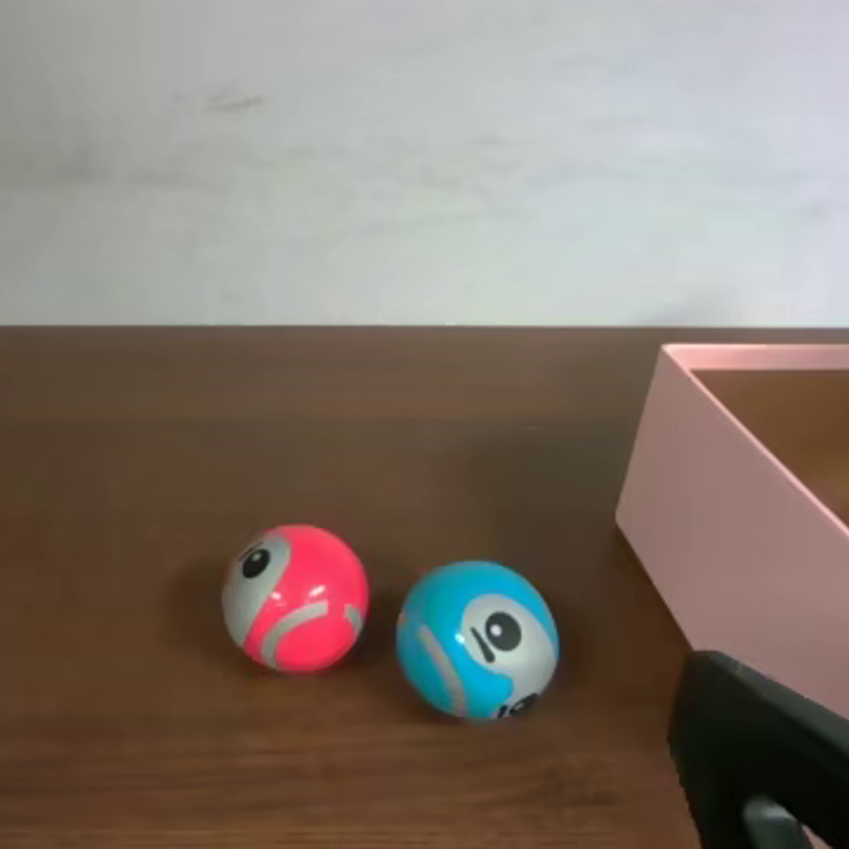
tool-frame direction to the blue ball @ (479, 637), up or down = down
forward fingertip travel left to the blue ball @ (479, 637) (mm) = 136
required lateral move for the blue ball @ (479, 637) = right
